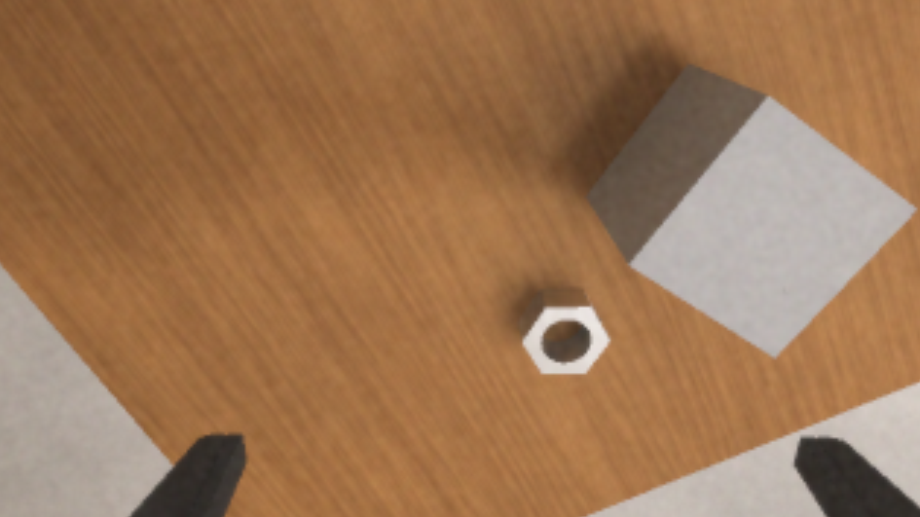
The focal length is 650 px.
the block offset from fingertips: Right by 59 mm; up by 17 mm; forward by 64 mm.
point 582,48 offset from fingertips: Right by 26 mm; up by 49 mm; forward by 115 mm.
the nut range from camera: 228 mm.
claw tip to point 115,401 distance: 187 mm.
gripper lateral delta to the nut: Right by 27 mm.
